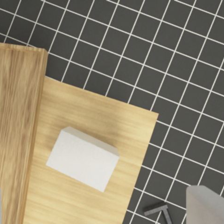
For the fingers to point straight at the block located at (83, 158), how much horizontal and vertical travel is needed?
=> Slide 0.3 inches left and 0.3 inches up.
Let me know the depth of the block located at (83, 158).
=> It's 7.7 inches away.
